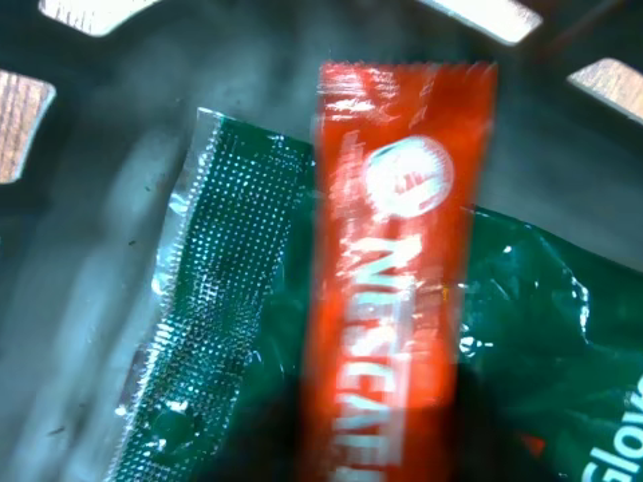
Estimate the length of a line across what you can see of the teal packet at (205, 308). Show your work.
Real size ~ 2.4 cm
Endpoints: (158, 295), (259, 323)
Apparent size = sqrt((259 - 158)**2 + (323 - 295)**2) = 105 px
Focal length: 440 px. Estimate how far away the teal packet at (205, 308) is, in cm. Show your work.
Depth = focal length * real size / apparent size = 440 * 2.4 / 105 = 10.1 cm
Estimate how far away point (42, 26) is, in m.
0.06
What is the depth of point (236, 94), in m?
0.09
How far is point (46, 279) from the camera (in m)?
0.09
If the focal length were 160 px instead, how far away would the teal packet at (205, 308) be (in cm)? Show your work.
Depth = focal length * real size / apparent size = 160 * 2.4 / 105 = 3.7 cm
